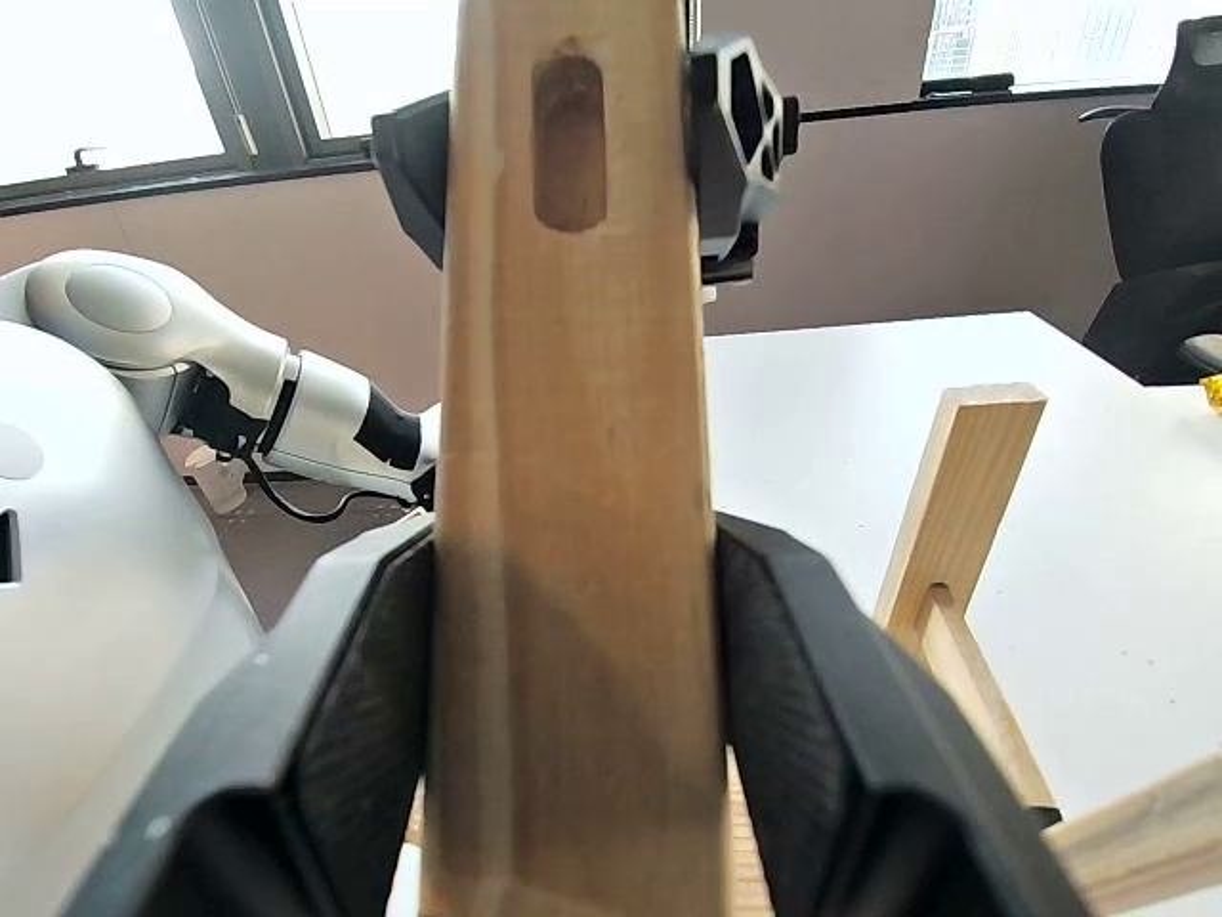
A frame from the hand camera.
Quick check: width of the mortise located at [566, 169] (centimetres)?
1.2 cm
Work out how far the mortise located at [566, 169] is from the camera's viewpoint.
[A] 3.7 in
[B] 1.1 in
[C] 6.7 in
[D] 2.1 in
A
